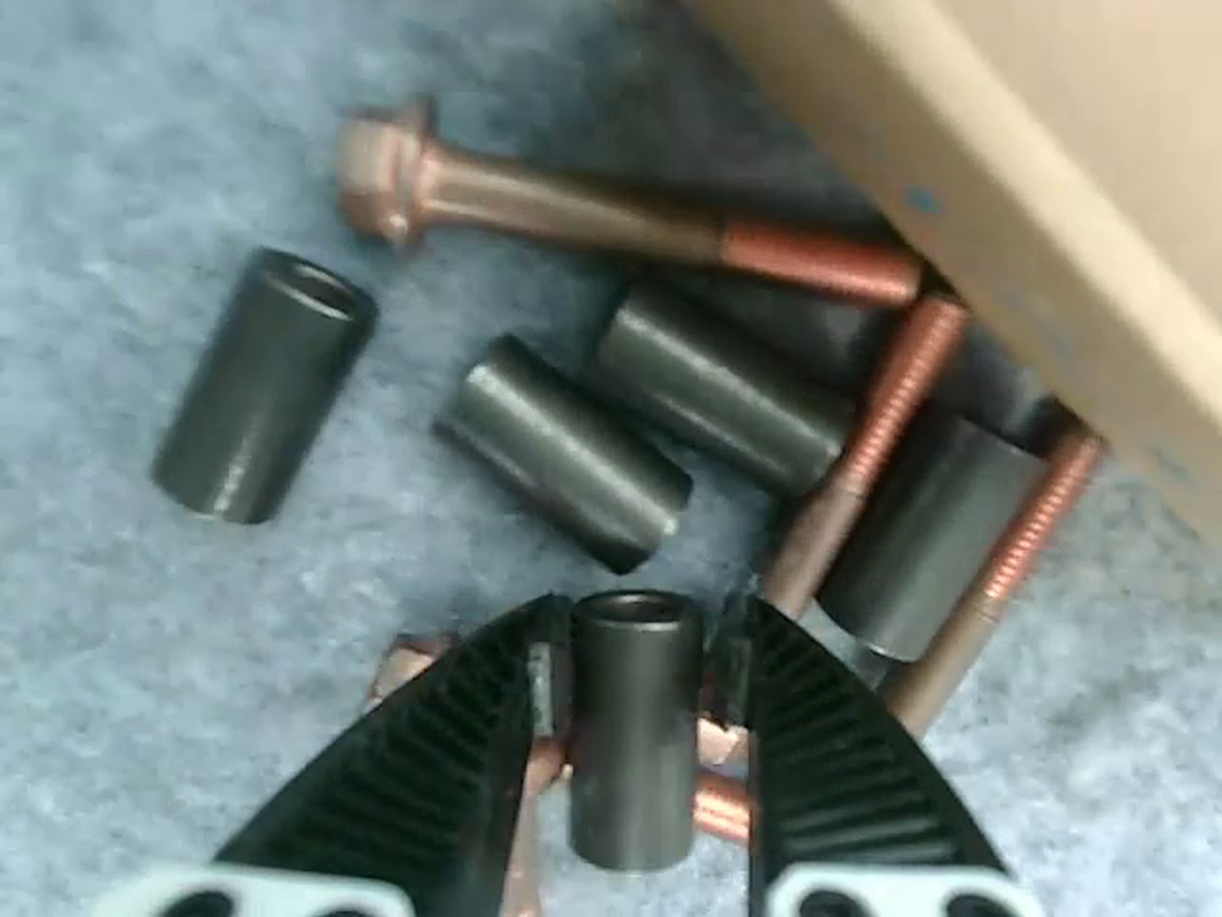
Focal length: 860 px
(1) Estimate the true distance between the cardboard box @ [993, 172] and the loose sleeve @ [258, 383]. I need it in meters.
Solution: Approximately 0.088 m.
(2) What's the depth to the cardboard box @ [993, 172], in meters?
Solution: It's 0.067 m away.
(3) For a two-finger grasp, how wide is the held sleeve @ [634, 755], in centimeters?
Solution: Something like 1.6 cm.
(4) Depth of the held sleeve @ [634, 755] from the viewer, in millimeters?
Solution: The camera is 112 mm from the held sleeve @ [634, 755].
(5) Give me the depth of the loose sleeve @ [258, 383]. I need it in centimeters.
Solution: I'd say 11.0 cm.
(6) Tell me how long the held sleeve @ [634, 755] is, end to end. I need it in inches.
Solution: Probably 1.4 in.
